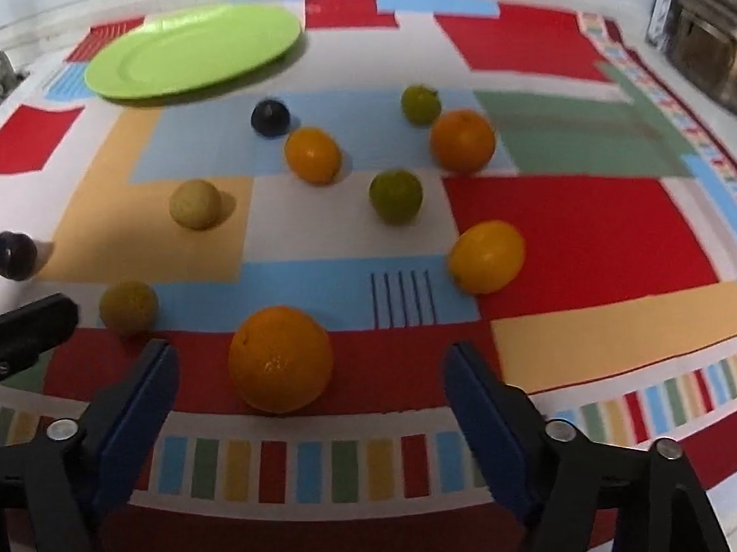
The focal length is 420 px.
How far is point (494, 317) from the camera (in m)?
0.176
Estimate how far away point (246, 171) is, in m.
0.255
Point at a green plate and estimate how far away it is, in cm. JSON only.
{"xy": [196, 51], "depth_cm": 38.6}
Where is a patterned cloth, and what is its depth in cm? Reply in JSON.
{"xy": [578, 230], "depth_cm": 20.8}
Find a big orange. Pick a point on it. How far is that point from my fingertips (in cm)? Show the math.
Where the fingertips would meet: pixel (314, 344), depth ≈ 12.9 cm
Big orange: pixel (281, 358), depth ≈ 13.6 cm
Ahead = object depth − fingertip depth = 13.6 − 12.9 = 0.7 cm
Right of the fingertips ≈ -1.1 cm
Down from the fingertips ≈ 0.7 cm
Distance = √(ahead² + right² + down²) = √(0.7² + (-1.1)² + 0.7²) = 1.5 cm
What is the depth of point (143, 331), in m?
0.181
